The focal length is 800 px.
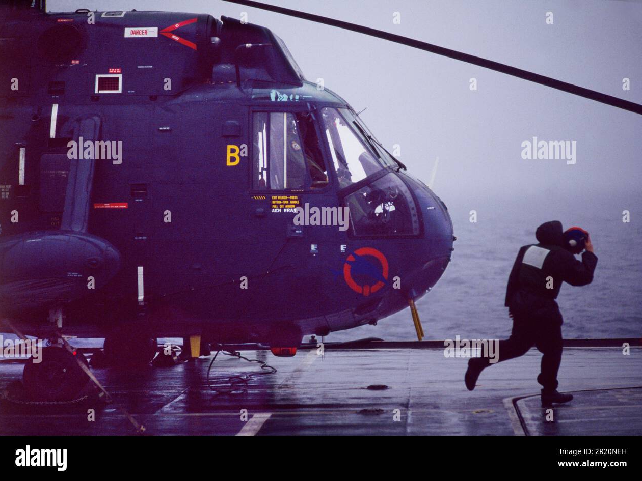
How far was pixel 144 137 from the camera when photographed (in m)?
8.32

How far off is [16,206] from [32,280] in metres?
1.09

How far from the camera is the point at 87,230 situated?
8.09 m

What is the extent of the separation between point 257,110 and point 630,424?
185 inches

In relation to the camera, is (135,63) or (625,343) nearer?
(135,63)

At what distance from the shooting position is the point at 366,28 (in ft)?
19.5

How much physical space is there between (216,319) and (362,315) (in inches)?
60.4

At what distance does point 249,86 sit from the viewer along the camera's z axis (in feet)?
27.8

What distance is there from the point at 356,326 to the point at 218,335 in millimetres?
1491

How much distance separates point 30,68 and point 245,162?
2.57m

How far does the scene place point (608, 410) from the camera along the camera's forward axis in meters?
7.79

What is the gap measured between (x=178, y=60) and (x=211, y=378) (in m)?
4.09

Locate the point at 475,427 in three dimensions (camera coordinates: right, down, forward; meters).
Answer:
(1.39, 1.69, 7.21)

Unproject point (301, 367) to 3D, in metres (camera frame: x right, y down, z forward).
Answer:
(-0.27, 1.76, 11.13)

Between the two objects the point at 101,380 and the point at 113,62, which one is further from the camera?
the point at 101,380

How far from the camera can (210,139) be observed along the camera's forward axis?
8281mm

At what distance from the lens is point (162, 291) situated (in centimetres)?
829

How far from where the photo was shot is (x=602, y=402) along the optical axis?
321 inches

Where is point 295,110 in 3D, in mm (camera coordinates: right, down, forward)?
(-268, -1352, 8320)

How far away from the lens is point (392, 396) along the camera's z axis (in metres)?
8.81
